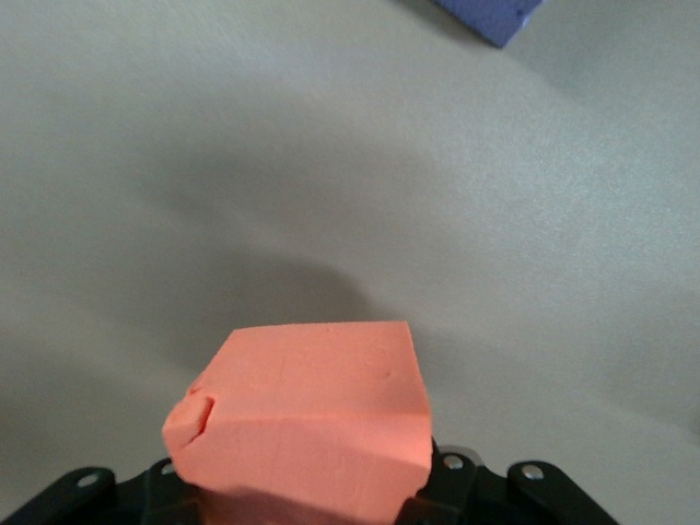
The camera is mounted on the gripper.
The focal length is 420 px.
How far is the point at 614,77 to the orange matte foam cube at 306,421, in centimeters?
Roughly 18 centimeters in a straight line.
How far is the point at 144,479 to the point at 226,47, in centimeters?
Roughly 17 centimeters in a straight line.
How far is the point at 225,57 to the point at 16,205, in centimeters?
Roughly 14 centimeters in a straight line.
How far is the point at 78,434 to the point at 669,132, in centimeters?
Roughly 34 centimeters in a straight line.
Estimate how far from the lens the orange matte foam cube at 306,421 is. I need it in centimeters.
10 centimeters or so.
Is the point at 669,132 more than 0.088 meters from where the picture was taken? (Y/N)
Y
